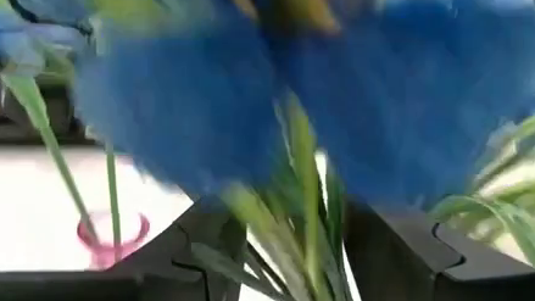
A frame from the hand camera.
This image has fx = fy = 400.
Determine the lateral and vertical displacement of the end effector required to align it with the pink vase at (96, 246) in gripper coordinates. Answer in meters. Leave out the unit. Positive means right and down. -0.090, 0.073
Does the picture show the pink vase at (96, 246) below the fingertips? yes
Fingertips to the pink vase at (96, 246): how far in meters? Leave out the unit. 0.134
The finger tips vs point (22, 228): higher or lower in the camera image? higher
